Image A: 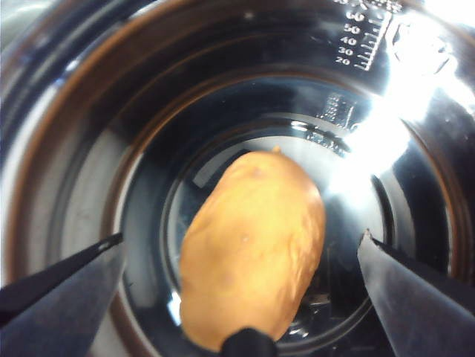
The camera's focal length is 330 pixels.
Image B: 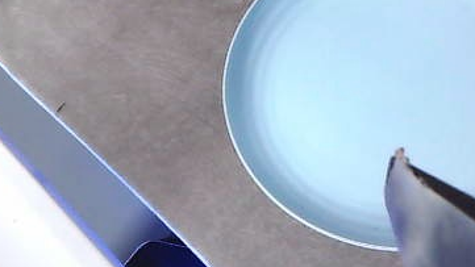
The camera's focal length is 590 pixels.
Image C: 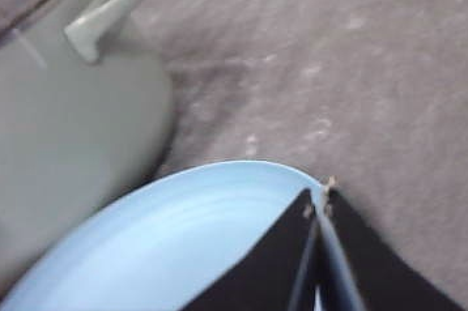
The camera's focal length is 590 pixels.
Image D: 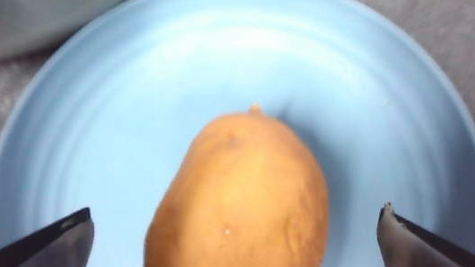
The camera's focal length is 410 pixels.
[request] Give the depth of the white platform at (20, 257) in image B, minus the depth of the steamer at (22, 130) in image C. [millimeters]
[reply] 107
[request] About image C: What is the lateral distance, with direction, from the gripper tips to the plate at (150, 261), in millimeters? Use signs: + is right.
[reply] -92
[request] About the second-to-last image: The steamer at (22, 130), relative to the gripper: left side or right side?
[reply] left
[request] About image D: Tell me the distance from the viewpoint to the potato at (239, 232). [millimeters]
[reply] 122
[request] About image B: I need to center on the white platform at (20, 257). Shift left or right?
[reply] left
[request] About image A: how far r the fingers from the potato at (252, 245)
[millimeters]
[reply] 4
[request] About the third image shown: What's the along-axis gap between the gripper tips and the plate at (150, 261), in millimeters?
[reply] 155
